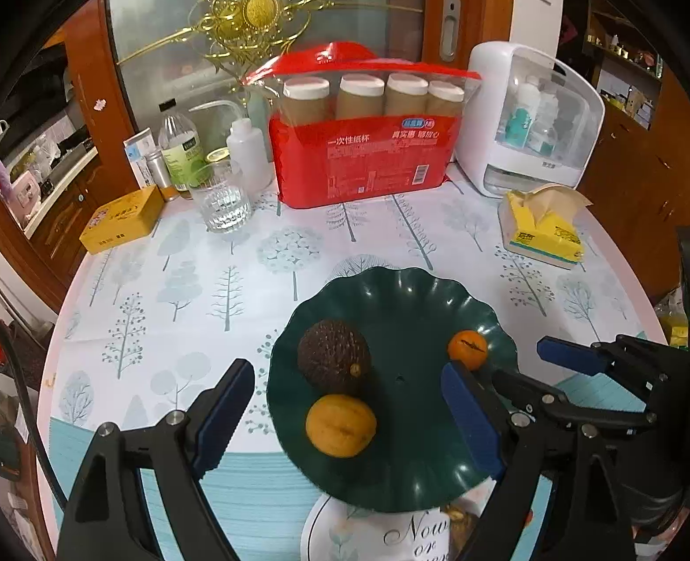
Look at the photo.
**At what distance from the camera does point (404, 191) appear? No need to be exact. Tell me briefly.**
Estimated at 42 cm.

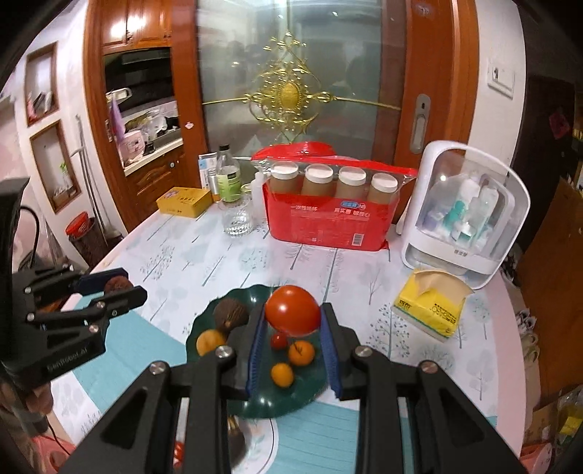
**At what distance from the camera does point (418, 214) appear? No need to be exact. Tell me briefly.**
Estimated at 38 cm.

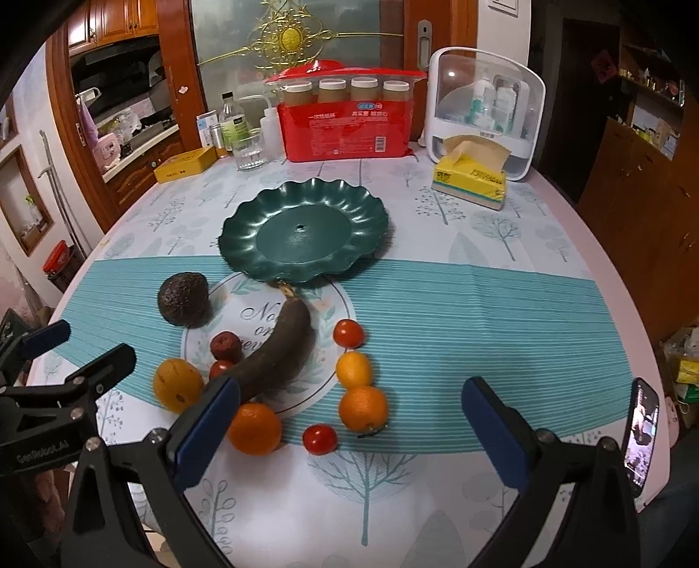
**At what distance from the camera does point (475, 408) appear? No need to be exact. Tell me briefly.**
Estimated at 10 cm.

